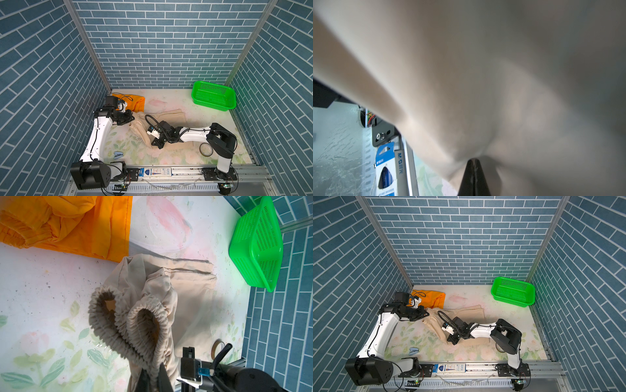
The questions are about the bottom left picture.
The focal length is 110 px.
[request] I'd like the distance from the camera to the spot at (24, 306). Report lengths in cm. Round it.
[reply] about 19 cm
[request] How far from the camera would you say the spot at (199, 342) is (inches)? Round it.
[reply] about 18 in
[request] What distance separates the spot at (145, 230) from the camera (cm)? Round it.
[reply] about 29 cm
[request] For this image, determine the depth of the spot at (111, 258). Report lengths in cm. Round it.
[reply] about 25 cm
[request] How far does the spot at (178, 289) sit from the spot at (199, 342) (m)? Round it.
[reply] about 0.25 m
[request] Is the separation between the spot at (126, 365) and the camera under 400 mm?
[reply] yes
